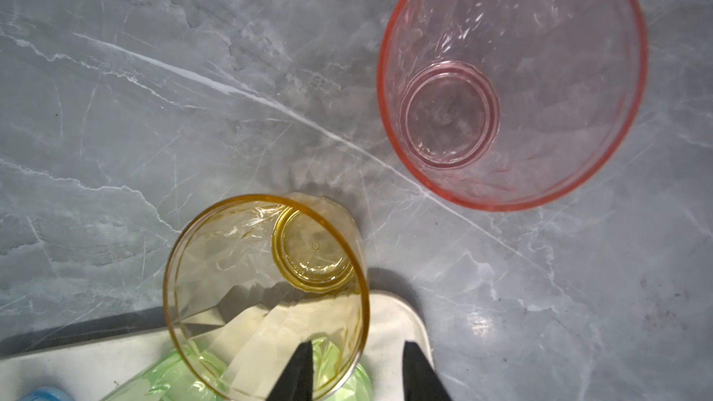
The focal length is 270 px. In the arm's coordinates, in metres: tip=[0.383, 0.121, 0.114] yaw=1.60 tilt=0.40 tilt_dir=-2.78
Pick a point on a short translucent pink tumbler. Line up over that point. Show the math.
Short translucent pink tumbler: pixel (512, 62)
Where the gripper would land: (355, 339)
Offset right in the image ≈ 0.087 m
Offset up in the image ≈ 0.124 m
Image right, in the arm's axes = (cos(yaw), sin(yaw)) = (cos(1.60), sin(1.60)) = (-0.029, 1.000)
Image up, in the arm's axes = (-sin(yaw), cos(yaw)) = (-1.000, -0.029)
Move = offset right · image right + offset up · image up = 0.087 · (-0.029, 1.000) + 0.124 · (-1.000, -0.029) = (-0.127, 0.083) m
Goal = tip + move = (0.383, 0.121) + (-0.127, 0.083) = (0.256, 0.204) m
Distance to move = √((-0.127)² + 0.083²) = 0.152 m
Lined up to begin with (within 0.02 m)? 0.152 ≥ 0.02, so no
